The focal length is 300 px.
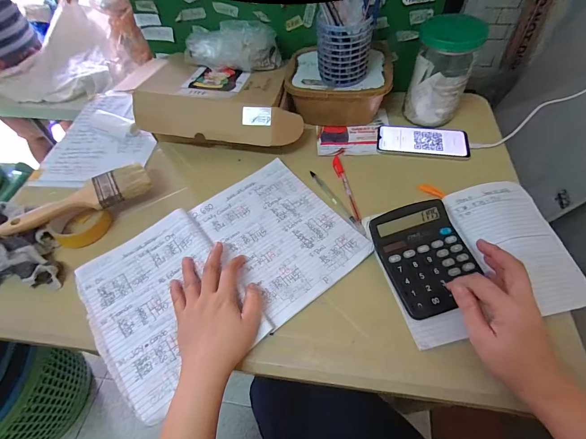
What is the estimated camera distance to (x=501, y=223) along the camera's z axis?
1.442 feet

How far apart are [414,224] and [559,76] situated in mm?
944

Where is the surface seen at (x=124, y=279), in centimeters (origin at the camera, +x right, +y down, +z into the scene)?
(-24.2, 8.6, 43.6)

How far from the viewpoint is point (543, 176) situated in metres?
0.86

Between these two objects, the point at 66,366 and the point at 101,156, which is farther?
the point at 66,366

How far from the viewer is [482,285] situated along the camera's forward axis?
13.15 inches

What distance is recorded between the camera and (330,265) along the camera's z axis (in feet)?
1.43

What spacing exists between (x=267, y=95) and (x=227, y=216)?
0.23 meters

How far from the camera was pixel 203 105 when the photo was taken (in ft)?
1.72

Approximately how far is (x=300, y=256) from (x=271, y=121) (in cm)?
24.1

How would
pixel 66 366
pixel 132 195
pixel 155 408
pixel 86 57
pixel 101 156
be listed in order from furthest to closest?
pixel 86 57
pixel 66 366
pixel 101 156
pixel 132 195
pixel 155 408

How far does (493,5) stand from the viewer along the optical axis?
1283mm

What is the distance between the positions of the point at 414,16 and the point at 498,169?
31.5 cm

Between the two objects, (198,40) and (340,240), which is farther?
(198,40)

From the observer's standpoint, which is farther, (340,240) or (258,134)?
(258,134)

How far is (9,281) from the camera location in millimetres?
462

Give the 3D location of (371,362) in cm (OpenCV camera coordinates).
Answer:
(9.7, 17.7, 37.4)

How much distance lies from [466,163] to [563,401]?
0.37 meters

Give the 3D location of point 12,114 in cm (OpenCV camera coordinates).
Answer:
(-105.4, -39.7, 114.1)

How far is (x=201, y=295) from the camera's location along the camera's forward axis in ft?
1.29

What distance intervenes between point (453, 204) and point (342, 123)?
0.826ft

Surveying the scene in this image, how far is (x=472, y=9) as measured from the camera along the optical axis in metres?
1.32

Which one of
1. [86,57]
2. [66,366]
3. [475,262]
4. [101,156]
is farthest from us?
[86,57]
